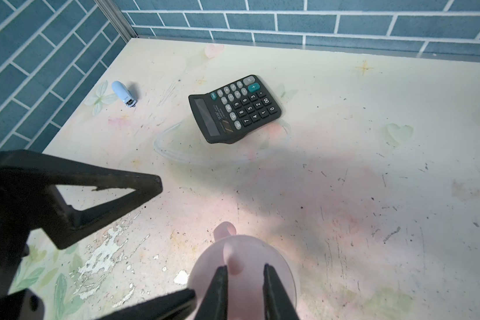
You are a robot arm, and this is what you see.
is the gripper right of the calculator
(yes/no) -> Yes
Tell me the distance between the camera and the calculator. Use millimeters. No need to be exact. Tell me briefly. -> The camera is 365mm from the calculator.
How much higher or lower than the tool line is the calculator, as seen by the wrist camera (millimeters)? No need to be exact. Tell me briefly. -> That's 7mm up, gripper frame.
